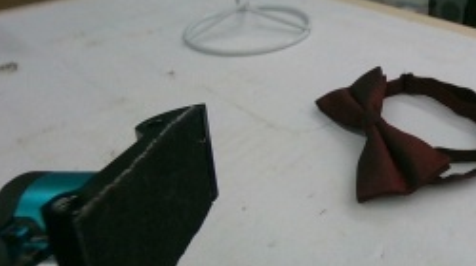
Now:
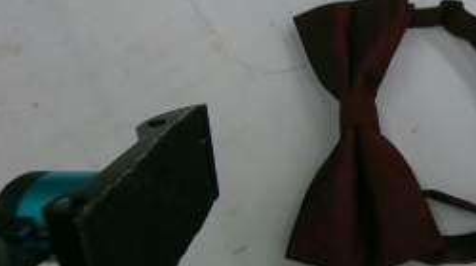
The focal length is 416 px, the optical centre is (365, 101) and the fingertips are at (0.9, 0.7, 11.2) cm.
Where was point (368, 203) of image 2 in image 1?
[398, 154]
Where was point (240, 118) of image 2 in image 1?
[297, 153]
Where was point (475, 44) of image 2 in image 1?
[429, 94]
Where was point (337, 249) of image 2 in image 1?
[390, 180]
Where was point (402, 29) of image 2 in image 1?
[384, 85]
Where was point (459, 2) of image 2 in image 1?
[410, 74]
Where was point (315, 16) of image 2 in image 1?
[329, 95]
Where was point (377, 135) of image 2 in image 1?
[391, 126]
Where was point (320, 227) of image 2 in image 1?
[374, 173]
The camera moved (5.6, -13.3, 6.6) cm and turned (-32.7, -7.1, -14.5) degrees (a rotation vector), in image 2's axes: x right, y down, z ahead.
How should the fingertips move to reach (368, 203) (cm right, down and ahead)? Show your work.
Same point in image 1: (398, 154)
Lens distortion: small
Without the rotation = (398, 154) rotated by (32.7, 7.1, 14.5) degrees = (474, -80)
Disparity in y = -80 − 203 = -283 px
Pixels from centre = -80 − 101 = -181 px
Depth = (focal length × move down − pixels from centre × move ahead) ÷ disparity = (416 × (-13.3) − (-181) × 6.6) ÷ (-283) = (-5532.8 − (-1194.6)) ÷ (-283) = -4338.2 ÷ (-283) = 15.3 cm
Right of the camera = (x − centre x) × depth ÷ focal length = (368 − 365) × 15.3 ÷ 416 = 0.1 cm
Down from the camera = (y − centre y) × depth ÷ focal length = (203 − 101) × 15.3 ÷ 416 = 3.8 cm
From the fingertips = (right, down, depth) − fingertips = (0.1, 3.8, 15.3) − (0.9, 0.7, 11.2) = (-0.8, 3.1, 4.1) cm
Between the fingers? no
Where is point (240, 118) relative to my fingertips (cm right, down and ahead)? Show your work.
Same point in image 1: (297, 153)
Lens distortion: small
Without the rotation = (297, 153) rotated by (32.7, 7.1, 14.5) degrees = (366, -109)
Disparity in y = -109 − 118 = -227 px
Pixels from centre = -109 − 101 = -210 px
Depth = (focal length × move down − pixels from centre × move ahead) ÷ disparity = (416 × (-13.3) − (-210) × 6.6) ÷ (-227) = (-5532.8 − (-1386)) ÷ (-227) = -4146.8 ÷ (-227) = 18.3 cm
Right of the camera = (x − centre x) × depth ÷ focal length = (240 − 365) × 18.3 ÷ 416 = -5.5 cm
Down from the camera = (y − centre y) × depth ÷ focal length = (118 − 101) × 18.3 ÷ 416 = 0.7 cm
From the fingertips = (right, down, depth) − fingertips = (-5.5, 0.7, 18.3) − (0.9, 0.7, 11.2) = (-6.4, 0.0, 7.1) cm
Between the fingers? no
